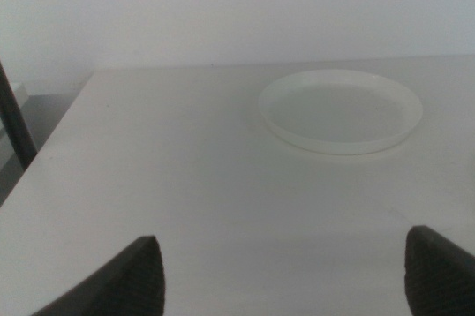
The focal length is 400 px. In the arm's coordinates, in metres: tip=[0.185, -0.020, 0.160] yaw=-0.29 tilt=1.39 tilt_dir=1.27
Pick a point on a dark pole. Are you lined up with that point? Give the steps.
Dark pole: pixel (3, 94)
Where the gripper would land, going straight down: below the image
Error right in the image ≈ -0.252 m
Error up in the image ≈ 0.266 m
Image right, in the arm's axes = (cos(yaw), sin(yaw)) = (cos(-0.29), sin(-0.29)) = (0.958, -0.286)
Image up, in the arm's axes = (-sin(yaw), cos(yaw)) = (0.286, 0.958)
Move = error right × image right + error up × image up = -0.252 × (0.958, -0.286) + 0.266 × (0.286, 0.958) = (-0.165, 0.327) m
Goal = tip + move = (0.185, -0.020) + (-0.165, 0.327) = (0.020, 0.307) m
Distance to move = √((-0.165)² + 0.327²) = 0.366 m
Lined up (within 0.02 m)? 0.366 ≥ 0.02, so no
